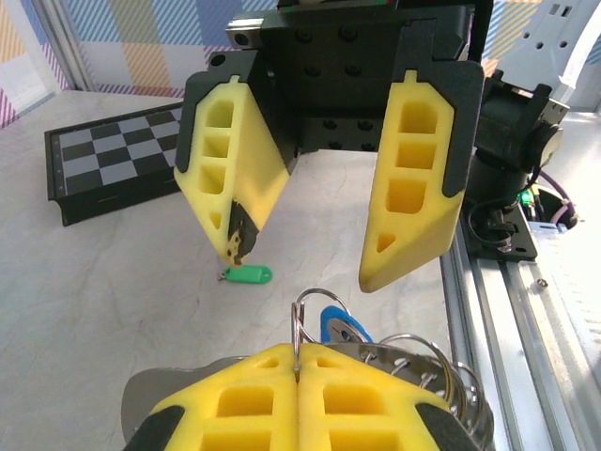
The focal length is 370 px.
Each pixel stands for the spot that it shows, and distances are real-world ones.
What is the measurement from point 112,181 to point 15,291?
152mm

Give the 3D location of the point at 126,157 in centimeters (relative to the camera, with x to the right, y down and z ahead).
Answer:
(-22.0, -9.0, 47.7)

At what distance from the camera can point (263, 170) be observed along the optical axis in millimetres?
147

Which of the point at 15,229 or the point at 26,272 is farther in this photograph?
the point at 15,229

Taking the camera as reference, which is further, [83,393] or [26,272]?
[26,272]

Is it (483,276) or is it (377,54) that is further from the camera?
(483,276)

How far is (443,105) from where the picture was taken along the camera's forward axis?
0.346 feet

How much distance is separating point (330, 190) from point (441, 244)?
37.9 centimetres

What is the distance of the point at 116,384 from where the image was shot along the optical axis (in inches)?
11.71

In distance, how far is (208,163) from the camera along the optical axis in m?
0.129

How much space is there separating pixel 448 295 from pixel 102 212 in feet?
1.336

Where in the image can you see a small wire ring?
(299, 324)

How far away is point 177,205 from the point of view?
46.7 cm

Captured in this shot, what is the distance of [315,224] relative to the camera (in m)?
0.439

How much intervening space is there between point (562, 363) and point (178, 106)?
22.95 inches

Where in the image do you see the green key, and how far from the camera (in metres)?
[247, 274], 0.376 metres

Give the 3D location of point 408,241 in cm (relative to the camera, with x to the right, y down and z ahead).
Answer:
(3.2, 0.4, 10.5)

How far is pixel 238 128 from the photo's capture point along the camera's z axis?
126mm

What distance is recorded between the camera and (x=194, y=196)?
129 mm
